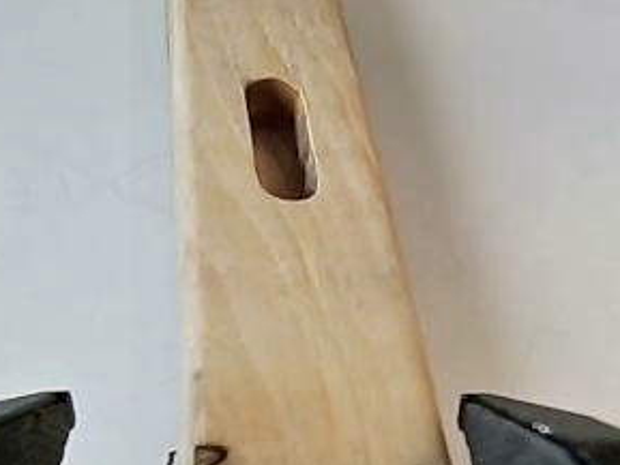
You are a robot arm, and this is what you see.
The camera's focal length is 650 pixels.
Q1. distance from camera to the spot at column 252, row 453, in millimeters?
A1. 88mm.

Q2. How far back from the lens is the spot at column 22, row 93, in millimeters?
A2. 161mm.

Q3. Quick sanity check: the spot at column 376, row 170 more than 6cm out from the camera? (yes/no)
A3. Yes.

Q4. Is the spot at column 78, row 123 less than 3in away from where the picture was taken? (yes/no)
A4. No.

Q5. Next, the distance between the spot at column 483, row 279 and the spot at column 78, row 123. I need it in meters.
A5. 0.101m.

